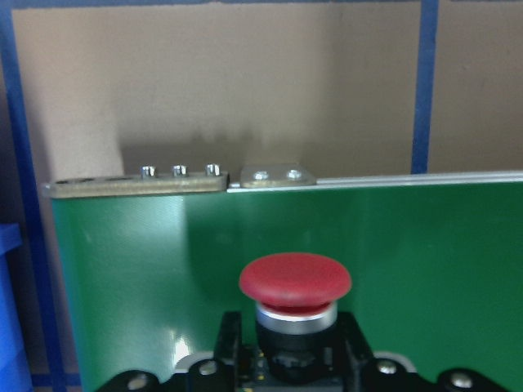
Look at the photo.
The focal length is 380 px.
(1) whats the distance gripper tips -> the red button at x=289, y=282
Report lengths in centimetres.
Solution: Something like 3.6 centimetres.
